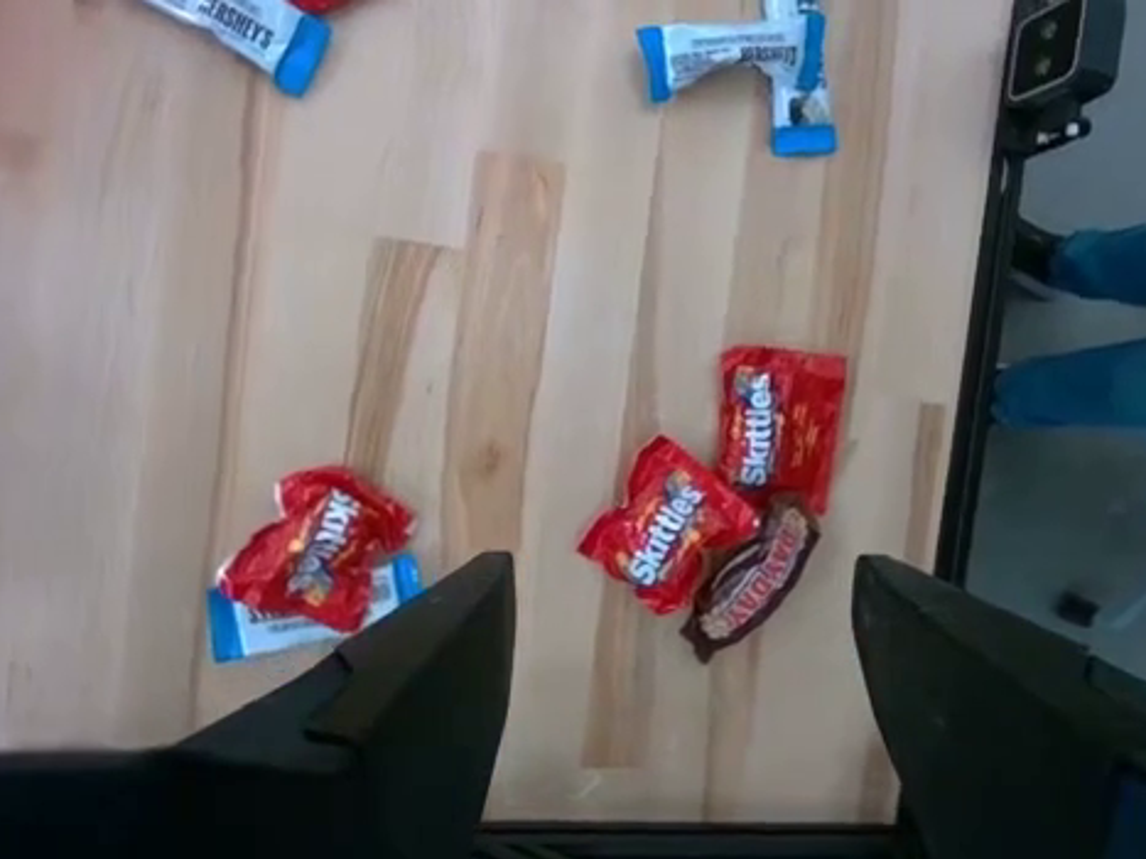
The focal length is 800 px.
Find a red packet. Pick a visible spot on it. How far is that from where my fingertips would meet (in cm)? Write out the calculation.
Where the fingertips would meet: at (689, 588), depth ≈ 11.0 cm
Red packet: at (683, 519), depth ≈ 38.1 cm
Ahead = object depth − fingertip depth = 38.1 − 11.0 = 27.1 cm
Right of the fingertips ≈ 2.2 cm
Down from the fingertips ≈ 1.4 cm
Distance = √(ahead² + right² + down²) = √(27.1² + 2.2² + 1.4²) = 27.2 cm
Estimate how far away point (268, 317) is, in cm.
36.1
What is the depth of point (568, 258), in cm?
38.8
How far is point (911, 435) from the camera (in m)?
0.434
